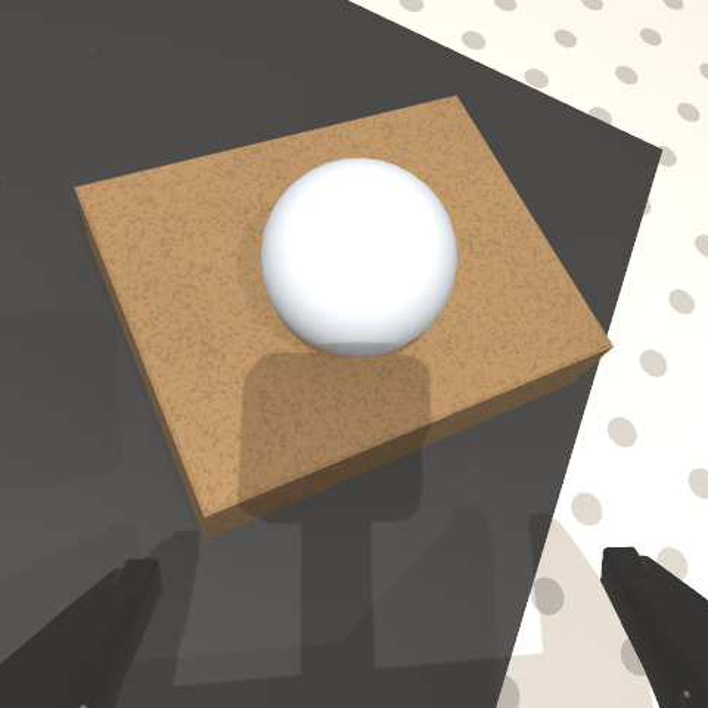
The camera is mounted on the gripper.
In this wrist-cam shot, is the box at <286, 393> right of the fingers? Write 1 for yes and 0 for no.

0

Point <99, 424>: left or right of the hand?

Left, as far as I can tell.

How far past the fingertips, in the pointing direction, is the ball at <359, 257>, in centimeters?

That'd be 2.1 centimeters.

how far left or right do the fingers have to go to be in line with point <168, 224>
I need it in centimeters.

My estimate is 4.8 centimeters to the left.

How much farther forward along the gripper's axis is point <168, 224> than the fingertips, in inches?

Approx. 2.4 inches.

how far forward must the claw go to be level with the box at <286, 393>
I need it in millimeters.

About 37 millimeters along the axis.

